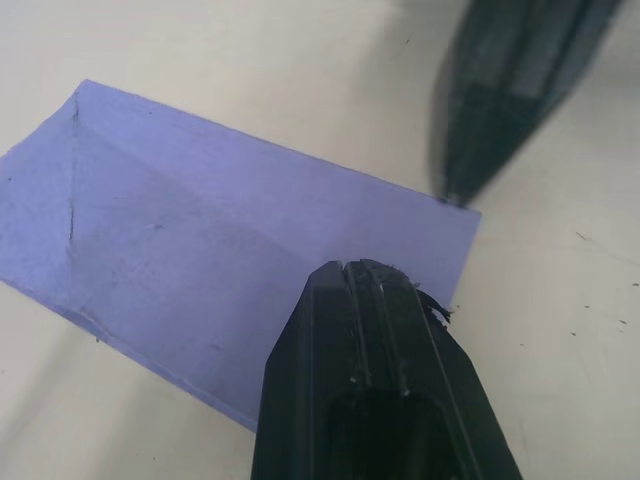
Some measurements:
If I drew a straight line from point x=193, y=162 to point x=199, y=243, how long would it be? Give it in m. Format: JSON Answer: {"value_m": 0.030}
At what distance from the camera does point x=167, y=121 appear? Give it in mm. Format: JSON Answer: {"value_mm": 133}
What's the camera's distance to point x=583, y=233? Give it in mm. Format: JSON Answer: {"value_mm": 104}
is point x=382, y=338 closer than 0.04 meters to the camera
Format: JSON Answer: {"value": false}
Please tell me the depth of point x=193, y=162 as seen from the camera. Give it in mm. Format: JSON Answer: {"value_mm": 122}
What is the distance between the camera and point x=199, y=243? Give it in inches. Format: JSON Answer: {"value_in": 4.2}
